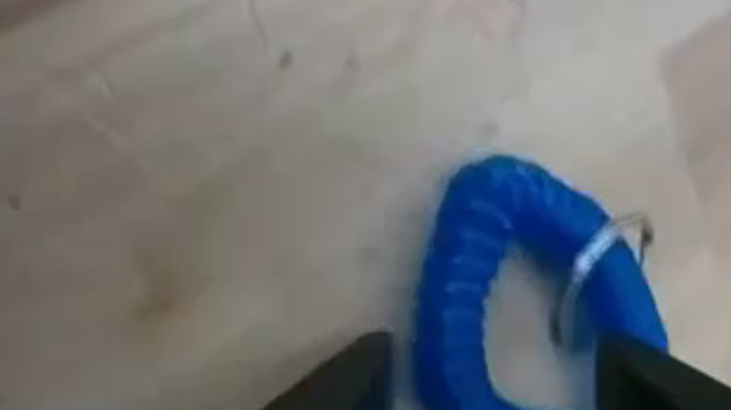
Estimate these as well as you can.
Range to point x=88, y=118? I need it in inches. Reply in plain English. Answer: Point x=88, y=118 is at a depth of 3.5 in.
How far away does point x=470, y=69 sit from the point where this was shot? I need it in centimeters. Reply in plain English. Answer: From where the picture was taken, point x=470, y=69 is about 10.9 cm away.
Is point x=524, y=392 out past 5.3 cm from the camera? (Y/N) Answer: Y
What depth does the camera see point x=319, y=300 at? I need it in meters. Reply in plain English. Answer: Seen from the camera, point x=319, y=300 lies at a depth of 0.104 m.
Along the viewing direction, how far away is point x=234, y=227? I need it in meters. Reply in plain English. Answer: Seen from the camera, point x=234, y=227 lies at a depth of 0.097 m.
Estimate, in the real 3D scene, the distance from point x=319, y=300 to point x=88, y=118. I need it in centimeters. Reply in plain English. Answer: From point x=319, y=300 to point x=88, y=118 it is 3.7 cm.
